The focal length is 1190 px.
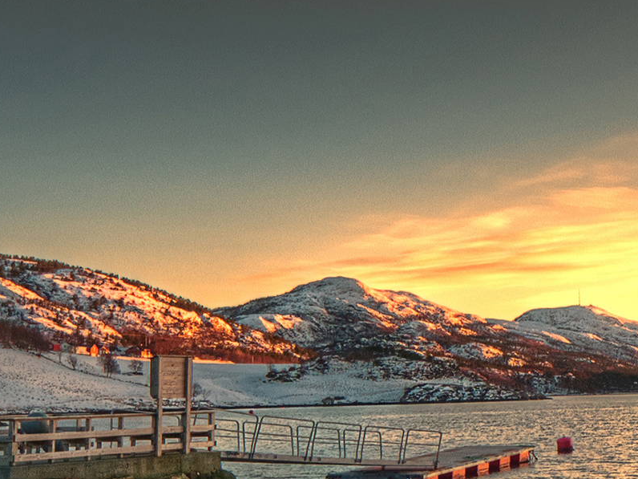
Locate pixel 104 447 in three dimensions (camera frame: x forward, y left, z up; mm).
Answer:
(32644, 4631, -5118)

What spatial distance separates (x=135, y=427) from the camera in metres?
32.3

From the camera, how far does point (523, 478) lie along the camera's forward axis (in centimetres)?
5076

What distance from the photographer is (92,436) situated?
30.6m

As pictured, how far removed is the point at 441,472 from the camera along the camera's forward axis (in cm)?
4870

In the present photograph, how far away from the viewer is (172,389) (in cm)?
3319

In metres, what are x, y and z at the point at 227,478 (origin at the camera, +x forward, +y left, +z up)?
(33.28, 1.85, -6.20)

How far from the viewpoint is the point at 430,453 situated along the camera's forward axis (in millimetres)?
56492

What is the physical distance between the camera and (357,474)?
4636 centimetres

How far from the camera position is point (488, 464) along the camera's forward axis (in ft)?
180

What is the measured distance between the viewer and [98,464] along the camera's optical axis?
99.0 feet
